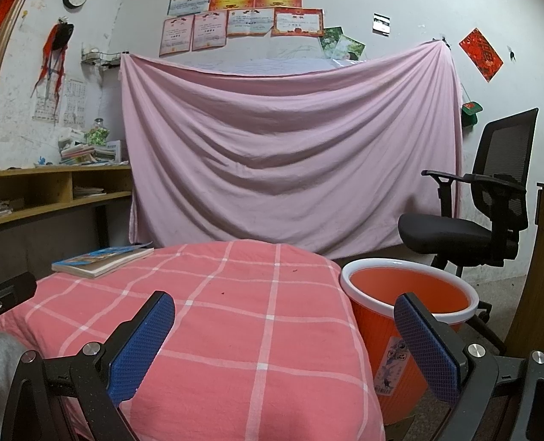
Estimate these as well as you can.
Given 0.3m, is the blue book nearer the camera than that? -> No.
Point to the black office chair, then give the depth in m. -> 480,210, 0.928m
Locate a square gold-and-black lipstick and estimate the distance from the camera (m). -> The camera can't see the square gold-and-black lipstick from here.
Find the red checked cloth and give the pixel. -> 241,338
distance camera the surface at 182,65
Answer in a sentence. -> The distance from the camera to the surface at 182,65 is 1.138m.
